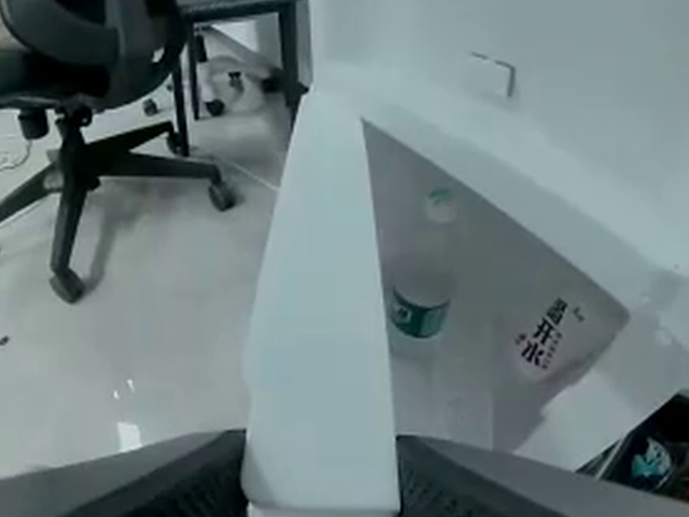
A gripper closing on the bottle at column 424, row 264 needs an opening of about 2.4 inches.
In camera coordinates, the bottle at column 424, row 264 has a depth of 14.5 inches.
